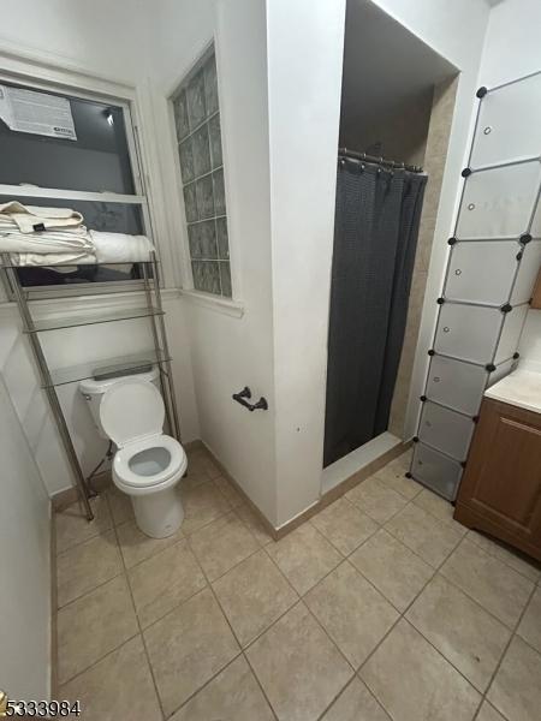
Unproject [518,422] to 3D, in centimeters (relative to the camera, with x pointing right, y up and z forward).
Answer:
(111, -28, 129)

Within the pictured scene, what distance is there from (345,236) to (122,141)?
1.33m

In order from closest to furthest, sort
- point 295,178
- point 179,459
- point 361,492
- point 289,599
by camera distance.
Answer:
point 295,178
point 289,599
point 179,459
point 361,492

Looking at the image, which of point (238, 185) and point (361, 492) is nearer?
point (238, 185)

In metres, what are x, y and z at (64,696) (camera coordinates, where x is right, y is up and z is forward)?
(-0.73, -1.18, 1.01)

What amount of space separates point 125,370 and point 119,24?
1.68m

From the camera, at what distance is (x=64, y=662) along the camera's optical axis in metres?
1.09

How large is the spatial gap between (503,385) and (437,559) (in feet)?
3.04

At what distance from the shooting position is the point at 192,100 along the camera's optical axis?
4.50 feet

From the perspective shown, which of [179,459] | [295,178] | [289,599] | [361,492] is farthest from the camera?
[361,492]

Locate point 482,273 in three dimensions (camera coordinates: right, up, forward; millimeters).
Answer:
(1057, 434, 1435)

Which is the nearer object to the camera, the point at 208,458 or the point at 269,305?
the point at 269,305

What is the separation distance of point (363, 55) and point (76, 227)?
1.53 meters

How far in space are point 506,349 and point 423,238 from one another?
2.51 feet

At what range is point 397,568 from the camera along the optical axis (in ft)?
4.57

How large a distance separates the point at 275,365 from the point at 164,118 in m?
1.49

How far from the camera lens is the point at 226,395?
5.49ft

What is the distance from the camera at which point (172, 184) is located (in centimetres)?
165

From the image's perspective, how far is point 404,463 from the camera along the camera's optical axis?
2.05 meters

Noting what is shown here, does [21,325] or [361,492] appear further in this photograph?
[361,492]

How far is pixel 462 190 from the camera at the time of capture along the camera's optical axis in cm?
150

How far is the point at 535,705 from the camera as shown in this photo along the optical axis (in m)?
0.97

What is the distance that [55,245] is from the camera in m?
1.24
